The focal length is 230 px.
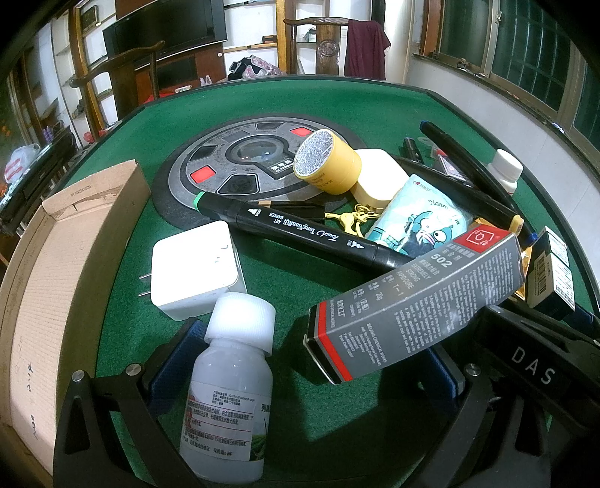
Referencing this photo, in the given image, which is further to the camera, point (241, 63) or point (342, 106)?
point (241, 63)

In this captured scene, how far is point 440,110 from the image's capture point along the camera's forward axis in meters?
0.339

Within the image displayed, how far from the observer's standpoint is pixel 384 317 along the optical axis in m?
0.070

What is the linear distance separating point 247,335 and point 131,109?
3.292ft

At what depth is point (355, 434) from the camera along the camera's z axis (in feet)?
0.246

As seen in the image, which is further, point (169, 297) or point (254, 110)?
point (254, 110)

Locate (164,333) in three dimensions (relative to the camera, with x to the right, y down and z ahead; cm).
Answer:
(-7.2, 4.1, 10.1)

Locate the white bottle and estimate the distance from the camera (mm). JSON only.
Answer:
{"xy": [229, 394], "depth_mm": 67}

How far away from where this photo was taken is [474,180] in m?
0.121

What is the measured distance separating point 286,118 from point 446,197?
216mm

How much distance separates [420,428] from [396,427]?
0.013 meters

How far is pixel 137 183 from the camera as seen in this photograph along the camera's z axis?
0.152 m

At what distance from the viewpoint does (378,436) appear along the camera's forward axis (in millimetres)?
74

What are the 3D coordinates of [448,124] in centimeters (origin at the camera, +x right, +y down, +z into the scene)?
(25.3, -22.5, 28.7)

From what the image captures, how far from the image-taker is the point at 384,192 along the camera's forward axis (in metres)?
0.133

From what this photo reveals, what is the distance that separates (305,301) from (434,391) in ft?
0.243

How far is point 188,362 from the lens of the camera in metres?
0.083
